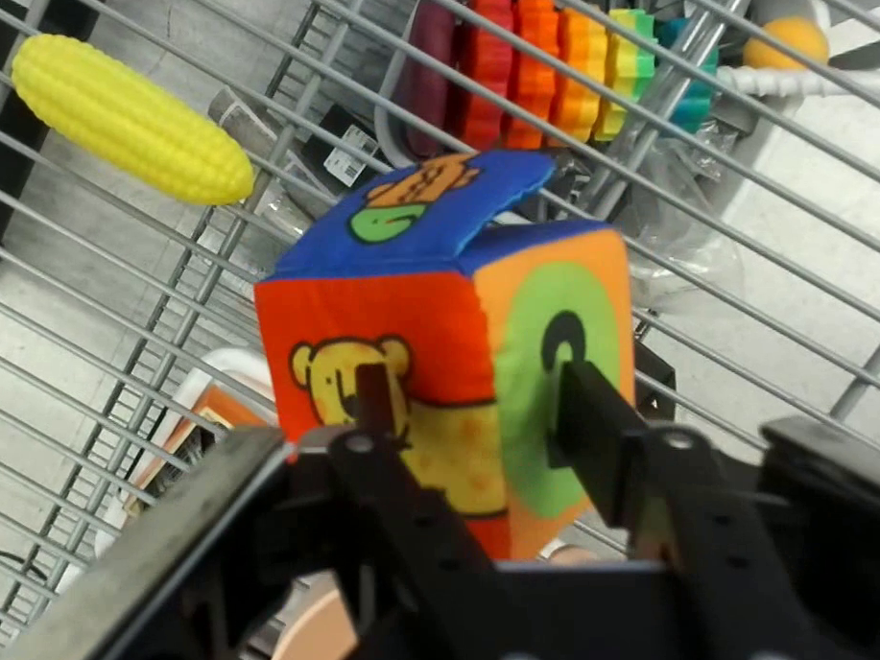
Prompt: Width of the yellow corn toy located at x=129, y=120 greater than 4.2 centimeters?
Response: nope

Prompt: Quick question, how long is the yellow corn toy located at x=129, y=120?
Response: about 8.9 centimeters

